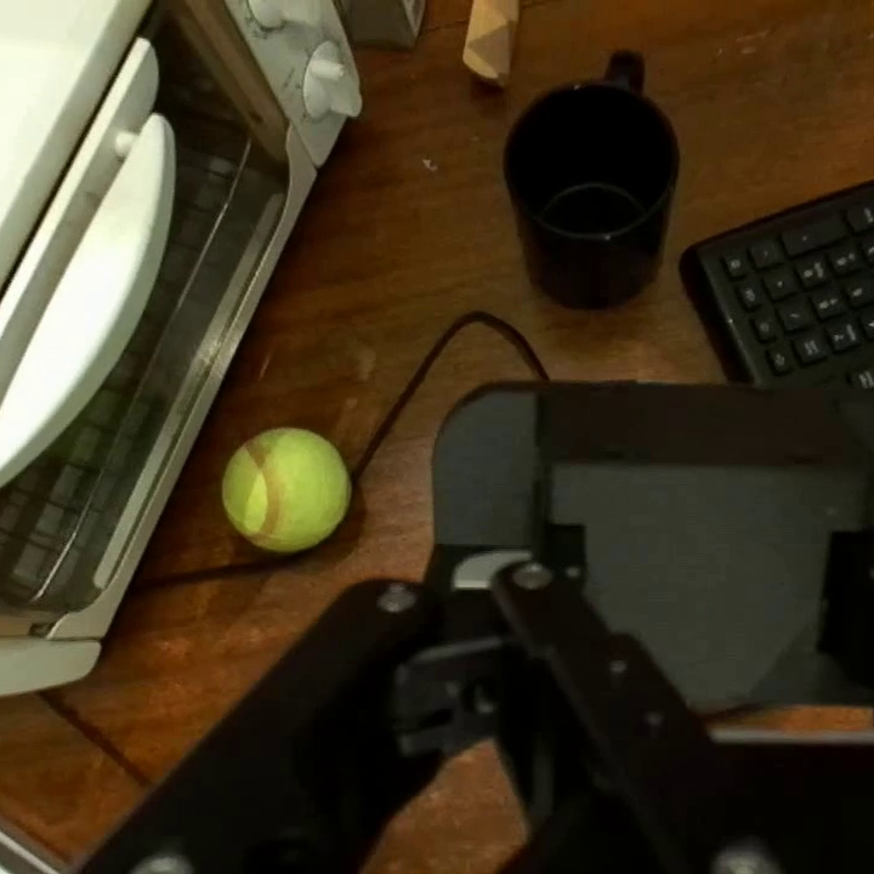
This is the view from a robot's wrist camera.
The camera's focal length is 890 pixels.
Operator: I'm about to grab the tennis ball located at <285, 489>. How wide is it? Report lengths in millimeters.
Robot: 63 mm
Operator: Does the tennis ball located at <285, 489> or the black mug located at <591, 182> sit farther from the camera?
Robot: The black mug
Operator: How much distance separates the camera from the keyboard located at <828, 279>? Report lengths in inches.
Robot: 18.4 in
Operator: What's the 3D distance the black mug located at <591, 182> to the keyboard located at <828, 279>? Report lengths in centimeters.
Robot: 14.0 cm
